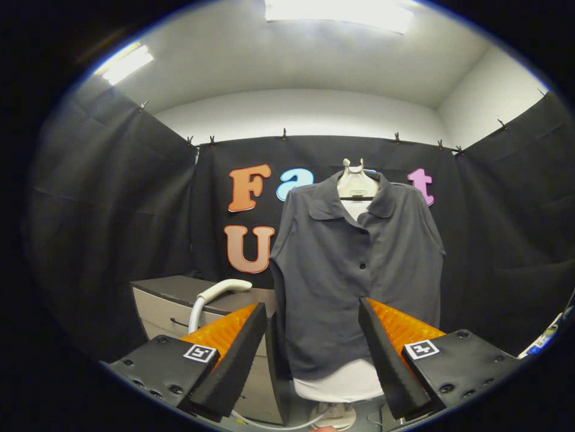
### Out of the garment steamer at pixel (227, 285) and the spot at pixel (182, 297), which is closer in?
The spot at pixel (182, 297)

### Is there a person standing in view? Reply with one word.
No

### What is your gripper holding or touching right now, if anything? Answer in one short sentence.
My gripper is open and doesn't appear to be holding anything.

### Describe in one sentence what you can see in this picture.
A dark grey sleeveless button-up shirt hangs in front of black curtains with colourful letters on them, beside a low drawer cabinet with a white steamer-like handle and hose, while two orange-and-black gripper fingers reach in from below.

